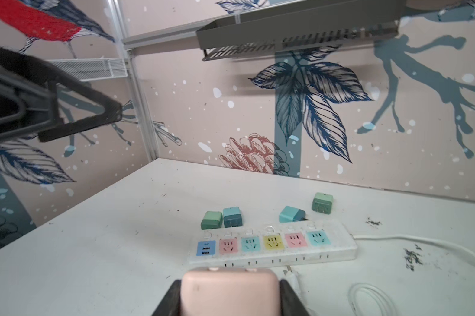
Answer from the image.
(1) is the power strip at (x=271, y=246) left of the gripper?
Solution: No
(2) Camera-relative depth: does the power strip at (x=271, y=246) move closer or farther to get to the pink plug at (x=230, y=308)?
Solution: closer
